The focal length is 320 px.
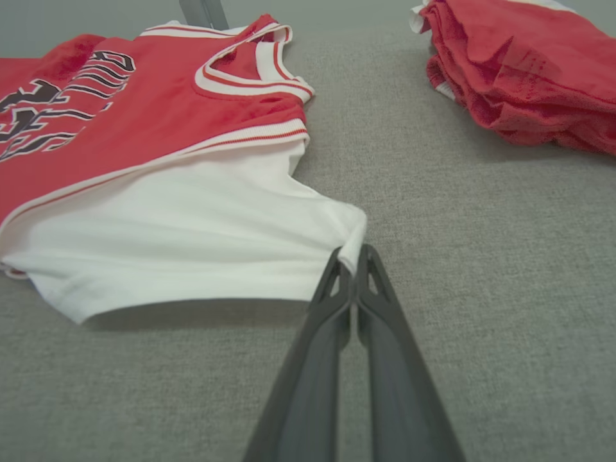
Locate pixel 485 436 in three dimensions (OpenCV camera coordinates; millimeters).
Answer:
(60, 69, 100)

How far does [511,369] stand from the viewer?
10.9 cm

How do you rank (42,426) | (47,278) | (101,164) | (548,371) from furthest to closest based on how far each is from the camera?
(101,164) > (47,278) > (42,426) > (548,371)

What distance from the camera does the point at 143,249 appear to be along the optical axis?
15.6cm

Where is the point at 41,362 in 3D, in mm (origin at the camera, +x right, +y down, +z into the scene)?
(-111, 55, 140)

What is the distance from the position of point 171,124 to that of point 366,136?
0.131 m

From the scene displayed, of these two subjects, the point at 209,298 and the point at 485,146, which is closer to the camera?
the point at 209,298

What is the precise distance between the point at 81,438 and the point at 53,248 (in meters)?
0.089

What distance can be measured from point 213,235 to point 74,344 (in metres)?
0.073

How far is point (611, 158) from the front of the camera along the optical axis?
6.21 inches

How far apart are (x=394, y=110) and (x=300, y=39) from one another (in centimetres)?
16.5

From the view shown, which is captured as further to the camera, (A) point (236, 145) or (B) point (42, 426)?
(A) point (236, 145)

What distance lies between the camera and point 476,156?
171 millimetres

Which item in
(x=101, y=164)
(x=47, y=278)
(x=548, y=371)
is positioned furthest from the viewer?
(x=101, y=164)

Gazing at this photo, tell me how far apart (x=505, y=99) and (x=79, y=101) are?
294mm

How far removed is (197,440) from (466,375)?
0.325ft

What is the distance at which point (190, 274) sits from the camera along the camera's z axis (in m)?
0.148

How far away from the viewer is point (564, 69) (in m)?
0.133

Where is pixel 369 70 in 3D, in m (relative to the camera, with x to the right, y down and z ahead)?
(0.049, -0.128, 0.247)

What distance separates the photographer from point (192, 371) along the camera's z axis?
0.128m

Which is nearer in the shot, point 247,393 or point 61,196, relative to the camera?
point 247,393

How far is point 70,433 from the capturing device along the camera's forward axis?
12.3 cm

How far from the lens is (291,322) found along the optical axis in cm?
13.1
